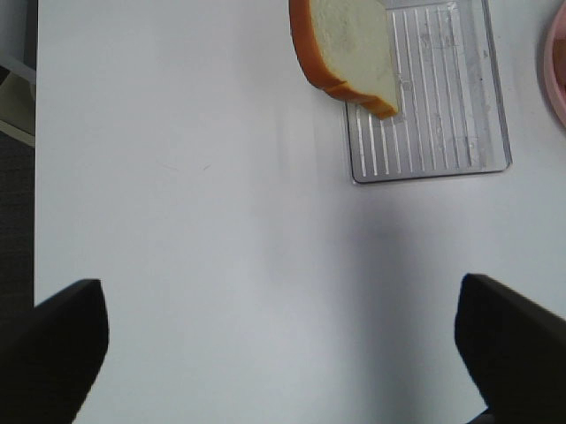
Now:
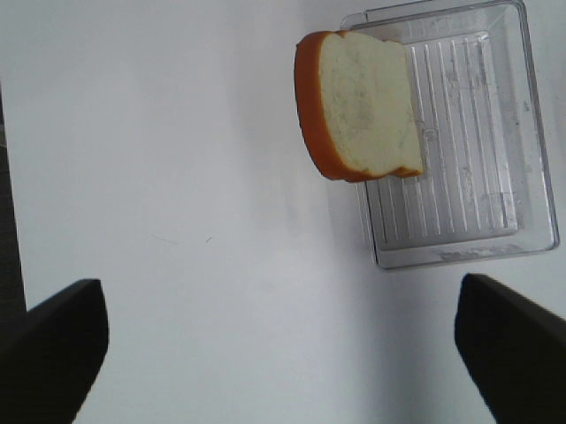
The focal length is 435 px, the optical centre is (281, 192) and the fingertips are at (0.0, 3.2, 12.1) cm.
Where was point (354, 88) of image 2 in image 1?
[338, 15]
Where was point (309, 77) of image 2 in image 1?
out of view
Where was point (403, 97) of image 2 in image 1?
[382, 44]
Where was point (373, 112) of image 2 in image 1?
[355, 41]
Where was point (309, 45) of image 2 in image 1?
out of view
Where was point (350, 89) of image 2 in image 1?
[335, 14]
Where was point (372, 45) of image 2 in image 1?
out of view
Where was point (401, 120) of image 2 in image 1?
[379, 60]
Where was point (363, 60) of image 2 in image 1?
out of view
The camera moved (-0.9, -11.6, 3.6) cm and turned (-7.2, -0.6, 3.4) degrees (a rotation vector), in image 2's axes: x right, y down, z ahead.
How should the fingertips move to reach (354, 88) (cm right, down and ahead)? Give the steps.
Same point in image 1: (338, 15)
Lens distortion: small
Without the rotation = (338, 15) rotated by (7.2, 0.6, -3.4) degrees = (333, -56)
Disparity in y = -56 - 88 = -144 px
Pixels from centre = -56 - 192 = -248 px
Depth = (focal length * move down - pixels from centre * move ahead) / disparity = (435 * (-11.6) - (-248) * 3.6) / (-144) = (-5046 - (-892.8)) / (-144) = -4153.2 / (-144) = 28.8 cm
Right of the camera = (x - centre x) * depth / focal length = (354 - 281) * 28.8 / 435 = 4.8 cm
Down from the camera = (y - centre y) * depth / focal length = (88 - 192) * 28.8 / 435 = -6.9 cm
From the fingertips = (right, down, depth) - fingertips = (4.8, -6.9, 28.8) - (0.0, 3.2, 12.1) = (4.8, -10.1, 16.7) cm
Between the fingers? no
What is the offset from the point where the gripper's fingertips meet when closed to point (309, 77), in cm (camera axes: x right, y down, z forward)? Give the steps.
Same point in image 1: out of view, so can't triangulate
Depth: about 26.3 cm
Right of the camera = (x - centre x) * depth / focal length = (309 - 281) * 26.3 / 435 = 1.7 cm
Down from the camera = (y - centre y) * depth / focal length = (77 - 192) * 26.3 / 435 = -7.0 cm
From the fingertips = (right, down, depth) - fingertips = (1.7, -7.0, 26.3) - (0.0, 3.2, 12.1) = (1.7, -10.2, 14.2) cm
Between the fingers? no
